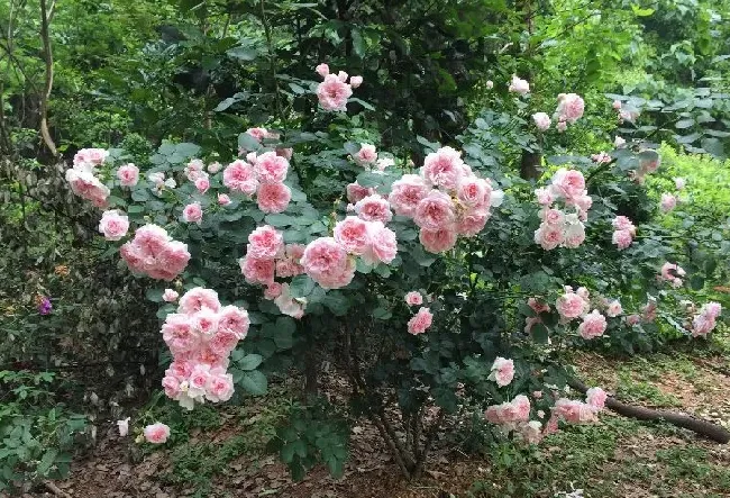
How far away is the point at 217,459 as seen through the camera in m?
2.92

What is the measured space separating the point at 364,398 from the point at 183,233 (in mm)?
943

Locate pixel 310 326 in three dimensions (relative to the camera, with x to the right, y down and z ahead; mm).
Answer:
(-159, 226, 1869)

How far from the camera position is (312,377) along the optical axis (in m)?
2.54

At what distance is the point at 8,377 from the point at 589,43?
3.35 m

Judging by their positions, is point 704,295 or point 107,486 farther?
point 704,295

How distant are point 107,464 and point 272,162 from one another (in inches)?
85.2

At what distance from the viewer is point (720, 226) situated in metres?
2.12

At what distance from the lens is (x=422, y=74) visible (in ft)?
9.23

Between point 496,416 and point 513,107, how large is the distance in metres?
1.57

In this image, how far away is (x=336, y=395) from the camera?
3203 millimetres

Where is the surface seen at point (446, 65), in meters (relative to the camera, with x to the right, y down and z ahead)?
(0.37, -0.82, 2.88)

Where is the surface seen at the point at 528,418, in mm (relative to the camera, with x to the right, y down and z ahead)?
(548, 569, 2152)

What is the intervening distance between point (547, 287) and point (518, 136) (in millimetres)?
725

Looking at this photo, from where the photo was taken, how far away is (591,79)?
3.36 metres

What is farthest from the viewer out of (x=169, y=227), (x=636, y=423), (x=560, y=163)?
(x=636, y=423)

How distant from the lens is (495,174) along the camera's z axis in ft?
6.88

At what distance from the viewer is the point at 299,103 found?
8.39 feet

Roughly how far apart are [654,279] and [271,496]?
174 cm

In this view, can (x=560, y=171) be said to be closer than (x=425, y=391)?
Yes

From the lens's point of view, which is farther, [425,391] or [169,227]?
[425,391]

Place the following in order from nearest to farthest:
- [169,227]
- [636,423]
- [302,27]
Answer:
1. [169,227]
2. [302,27]
3. [636,423]

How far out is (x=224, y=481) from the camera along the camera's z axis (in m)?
2.80
